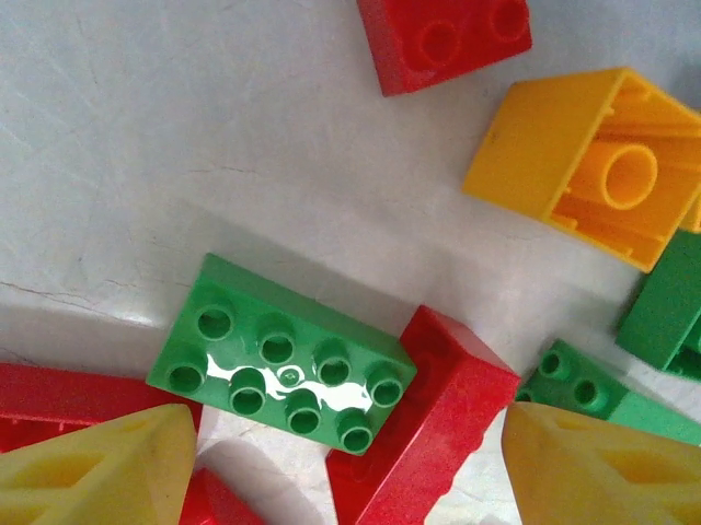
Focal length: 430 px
If a gripper meant to grasp the leftmost of the green brick near x=661, y=328 or the green lego near x=254, y=350 in the image slipped onto the other one, which did it end up grasping?
=> the green brick
Reading the image from right to left, which do you come to first, the green lego near x=254, y=350 or the green brick near x=661, y=328?
=> the green brick
